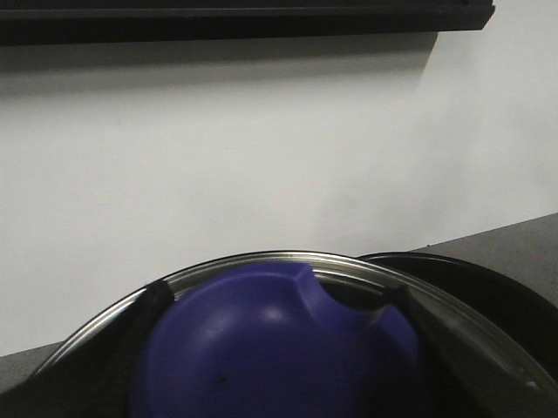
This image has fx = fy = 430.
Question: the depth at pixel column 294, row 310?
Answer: 99 millimeters.

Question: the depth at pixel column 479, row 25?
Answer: 434 millimeters.

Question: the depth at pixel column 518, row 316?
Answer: 332 millimeters.

